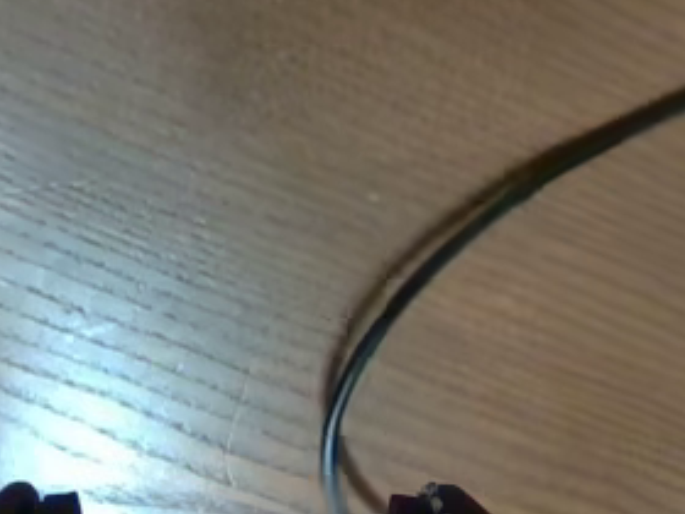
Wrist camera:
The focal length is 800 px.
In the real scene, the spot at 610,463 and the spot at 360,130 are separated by 5.3 inches, point to point.
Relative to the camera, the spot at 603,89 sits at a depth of 8.3 inches.
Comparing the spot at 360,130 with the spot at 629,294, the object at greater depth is the spot at 629,294.
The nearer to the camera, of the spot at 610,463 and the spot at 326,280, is the spot at 326,280.
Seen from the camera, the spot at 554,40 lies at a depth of 8.0 inches.
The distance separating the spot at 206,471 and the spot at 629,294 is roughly 5.1 inches.
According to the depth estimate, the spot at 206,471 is 8.8 inches from the camera.
